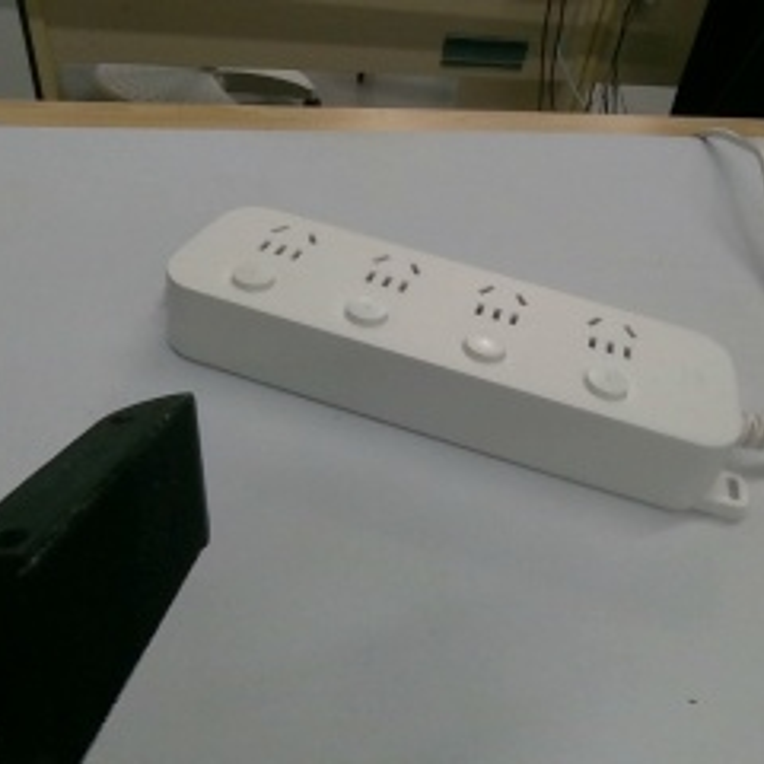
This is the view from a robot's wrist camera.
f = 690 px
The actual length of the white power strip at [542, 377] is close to 19.6 centimetres.
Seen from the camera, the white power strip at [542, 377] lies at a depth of 22.7 centimetres.
